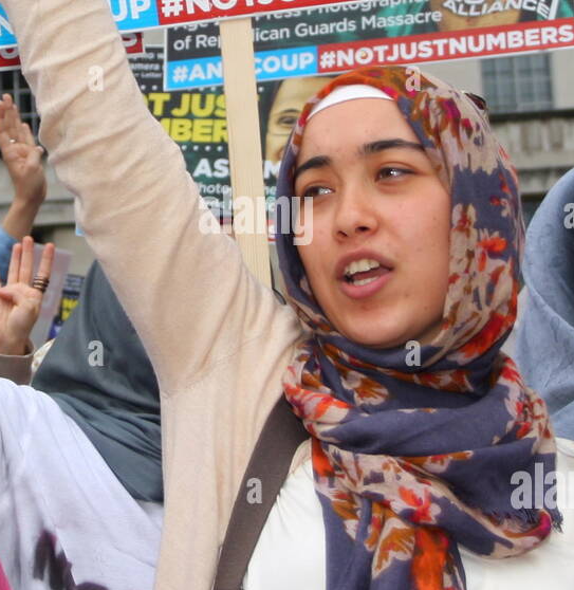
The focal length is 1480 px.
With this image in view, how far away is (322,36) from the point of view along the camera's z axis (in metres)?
5.81

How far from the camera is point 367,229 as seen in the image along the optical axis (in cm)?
191

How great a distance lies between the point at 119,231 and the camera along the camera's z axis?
6.00ft

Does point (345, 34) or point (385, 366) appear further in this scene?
point (345, 34)

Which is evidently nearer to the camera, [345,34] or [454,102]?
[454,102]

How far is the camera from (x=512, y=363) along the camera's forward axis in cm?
206

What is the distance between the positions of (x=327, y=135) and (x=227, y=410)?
1.29ft

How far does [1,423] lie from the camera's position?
7.29ft

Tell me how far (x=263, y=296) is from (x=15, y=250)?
5.16 ft

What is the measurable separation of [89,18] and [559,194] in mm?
1054

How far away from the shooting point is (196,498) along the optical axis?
180 centimetres

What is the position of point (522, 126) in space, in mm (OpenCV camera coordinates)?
(3609, -2584, 22677)

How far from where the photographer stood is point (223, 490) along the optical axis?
1.82 meters

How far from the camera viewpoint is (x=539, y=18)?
18.8ft

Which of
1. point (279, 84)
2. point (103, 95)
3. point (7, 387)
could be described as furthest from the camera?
point (279, 84)

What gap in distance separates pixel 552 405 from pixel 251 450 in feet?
2.48

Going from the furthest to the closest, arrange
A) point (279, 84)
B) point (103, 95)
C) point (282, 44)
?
point (279, 84)
point (282, 44)
point (103, 95)

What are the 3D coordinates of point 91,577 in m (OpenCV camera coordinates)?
(-0.30, 0.43, 2.24)

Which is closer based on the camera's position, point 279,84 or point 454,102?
point 454,102

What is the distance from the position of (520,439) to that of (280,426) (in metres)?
0.31

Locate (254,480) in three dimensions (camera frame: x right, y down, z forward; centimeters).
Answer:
(-4, 23, 182)

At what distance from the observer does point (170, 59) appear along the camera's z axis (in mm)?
5364

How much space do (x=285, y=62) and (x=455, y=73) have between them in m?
16.4
